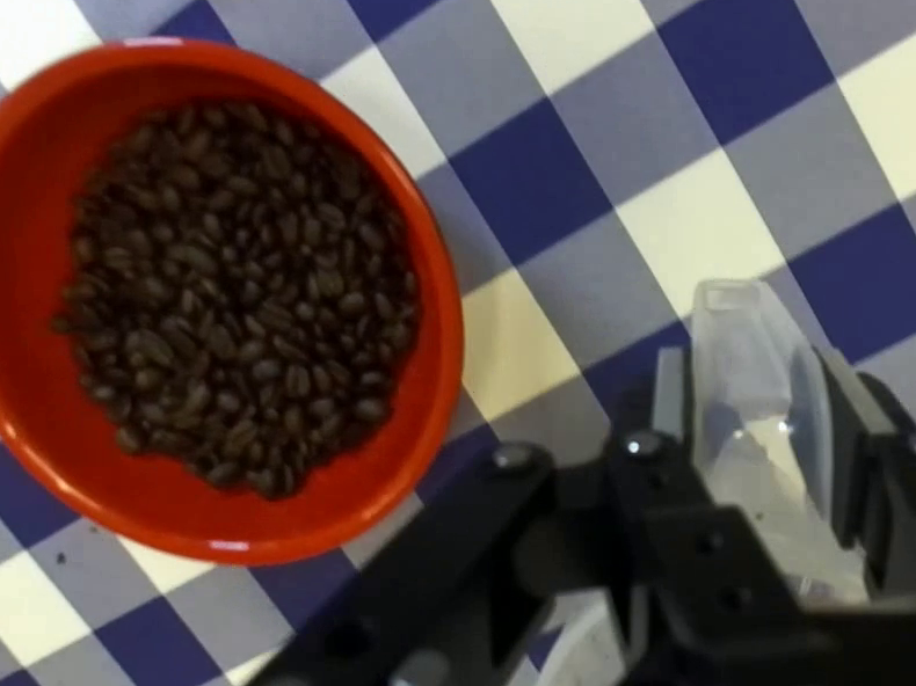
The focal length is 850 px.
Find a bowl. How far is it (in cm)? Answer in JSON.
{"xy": [28, 298], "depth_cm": 29.4}
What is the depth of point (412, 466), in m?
0.264
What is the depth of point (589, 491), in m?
0.125
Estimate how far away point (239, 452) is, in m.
0.308
